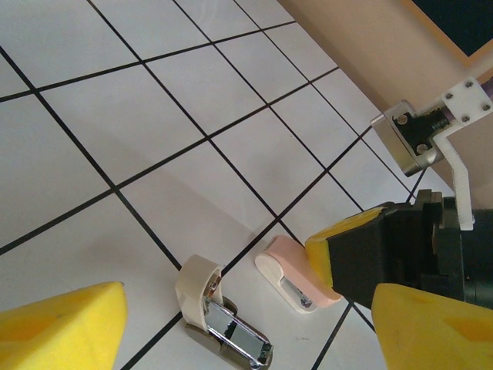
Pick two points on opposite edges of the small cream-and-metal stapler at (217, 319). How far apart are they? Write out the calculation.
Actual size ≈ 3.3 cm
Opposite edges: (192, 337), (236, 307)
Size in the image = sqrt((236 - 192)^2 + (337 - 307)^2) = 53 px
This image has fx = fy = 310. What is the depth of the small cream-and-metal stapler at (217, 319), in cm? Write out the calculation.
Distance = focal length * actual size / size in the image = 310 * 3.3 / 53 = 19.3 cm
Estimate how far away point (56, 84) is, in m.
0.244
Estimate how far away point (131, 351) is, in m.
0.184
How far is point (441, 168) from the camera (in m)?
0.477
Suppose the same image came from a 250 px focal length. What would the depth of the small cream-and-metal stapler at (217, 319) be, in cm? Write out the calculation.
Distance = focal length * actual size / size in the image = 250 * 3.3 / 53 = 15.6 cm
